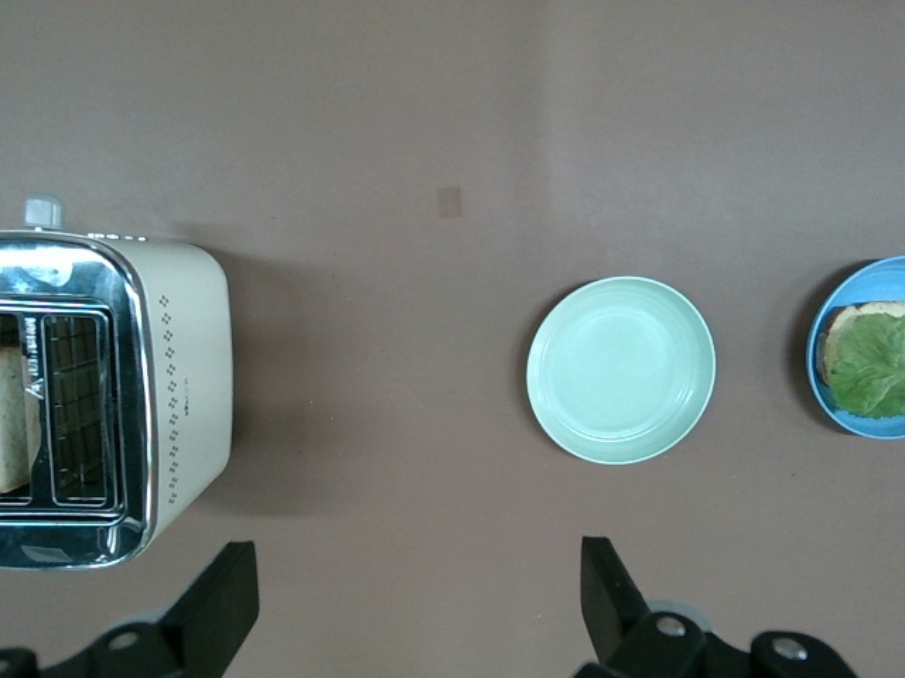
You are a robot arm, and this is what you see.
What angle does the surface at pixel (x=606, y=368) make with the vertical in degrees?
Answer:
89°
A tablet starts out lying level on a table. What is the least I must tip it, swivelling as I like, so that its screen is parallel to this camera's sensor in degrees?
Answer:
8°
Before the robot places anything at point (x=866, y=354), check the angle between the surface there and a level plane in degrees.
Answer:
16°
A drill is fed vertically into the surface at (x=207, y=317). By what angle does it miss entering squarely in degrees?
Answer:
89°
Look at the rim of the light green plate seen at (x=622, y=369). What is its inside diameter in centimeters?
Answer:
18 cm
